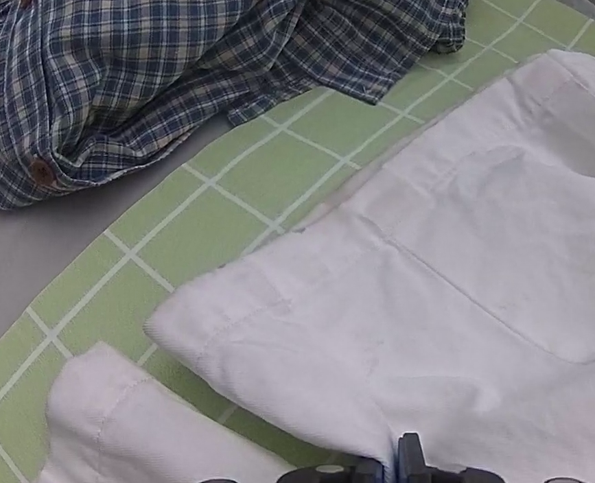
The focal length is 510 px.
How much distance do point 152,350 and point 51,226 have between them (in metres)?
0.087

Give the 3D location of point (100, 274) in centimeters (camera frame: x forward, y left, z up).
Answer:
(20.2, 8.2, -1.1)

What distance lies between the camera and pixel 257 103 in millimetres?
251

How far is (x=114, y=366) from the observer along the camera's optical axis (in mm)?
155

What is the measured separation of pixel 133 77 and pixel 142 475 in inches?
6.38

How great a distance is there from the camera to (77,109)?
195 millimetres

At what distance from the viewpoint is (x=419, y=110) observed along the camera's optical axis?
9.92 inches

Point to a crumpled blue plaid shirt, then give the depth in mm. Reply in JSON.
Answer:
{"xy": [185, 33], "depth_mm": 208}

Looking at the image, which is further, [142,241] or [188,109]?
[188,109]

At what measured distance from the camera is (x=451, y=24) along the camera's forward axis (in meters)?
0.263

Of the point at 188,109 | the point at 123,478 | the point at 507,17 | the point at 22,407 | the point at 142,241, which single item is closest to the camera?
the point at 123,478

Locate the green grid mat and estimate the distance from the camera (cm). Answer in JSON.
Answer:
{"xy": [171, 211], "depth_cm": 21.8}

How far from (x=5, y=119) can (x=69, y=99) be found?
3.9 centimetres

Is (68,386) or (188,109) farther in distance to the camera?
(188,109)

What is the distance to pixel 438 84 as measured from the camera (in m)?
0.265

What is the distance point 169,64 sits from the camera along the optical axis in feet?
0.696

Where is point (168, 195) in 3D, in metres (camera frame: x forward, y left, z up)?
(0.223, 0.057, 0.021)

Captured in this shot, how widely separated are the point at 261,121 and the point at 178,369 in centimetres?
12.8

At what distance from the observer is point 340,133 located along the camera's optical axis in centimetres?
24.2

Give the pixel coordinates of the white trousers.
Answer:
[528,293]
